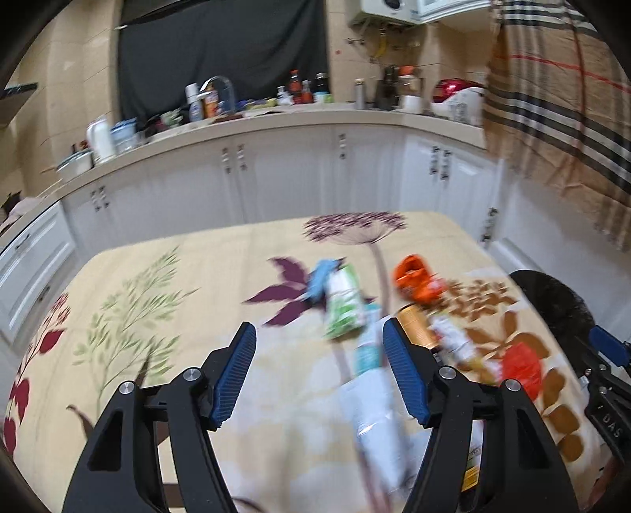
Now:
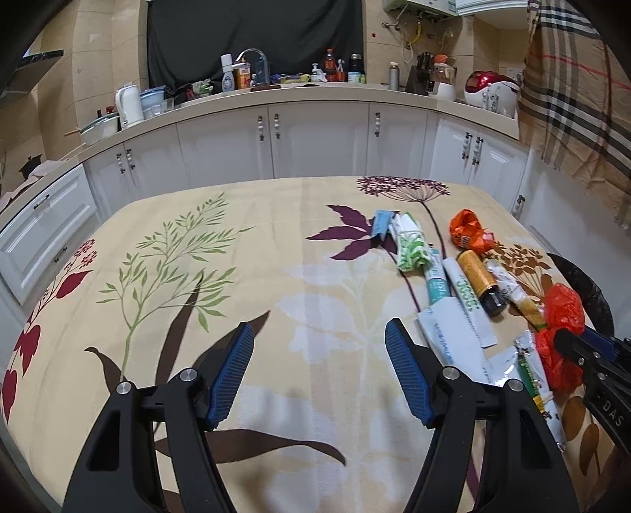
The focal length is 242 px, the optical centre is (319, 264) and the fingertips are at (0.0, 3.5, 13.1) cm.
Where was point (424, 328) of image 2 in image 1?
[342, 406]
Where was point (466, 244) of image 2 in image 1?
[410, 295]
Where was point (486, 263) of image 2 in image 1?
[431, 317]
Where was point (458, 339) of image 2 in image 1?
[375, 418]
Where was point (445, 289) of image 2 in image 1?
[374, 358]
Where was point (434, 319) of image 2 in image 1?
[355, 395]
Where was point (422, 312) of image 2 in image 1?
[346, 385]
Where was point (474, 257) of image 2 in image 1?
[416, 313]
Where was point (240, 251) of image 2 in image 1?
[184, 318]
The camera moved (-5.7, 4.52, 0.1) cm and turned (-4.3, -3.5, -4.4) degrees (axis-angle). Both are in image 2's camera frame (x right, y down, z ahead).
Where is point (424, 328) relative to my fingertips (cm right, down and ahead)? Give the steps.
In image 1: (342, 406)
Lens distortion: too large to triangulate
Depth ≈ 16.5 cm
Right of the camera ≈ 7.9 cm
Down from the camera ≈ 4.8 cm
Offset = (right, down, depth) - fingertips = (7.9, 4.8, 16.5) - (0.0, 3.5, 13.1) = (7.9, 1.3, 3.4) cm
Would the fingertips close on that exact spot? no
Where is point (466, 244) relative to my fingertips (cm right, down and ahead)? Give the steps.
In image 1: (410, 295)
Lens distortion: too large to triangulate
Depth ≈ 23.7 cm
Right of the camera ≈ 16.7 cm
Down from the camera ≈ -2.3 cm
Offset = (right, down, depth) - fingertips = (16.7, -2.3, 23.7) - (0.0, 3.5, 13.1) = (16.7, -5.8, 10.6) cm
Would the fingertips close on that exact spot? no
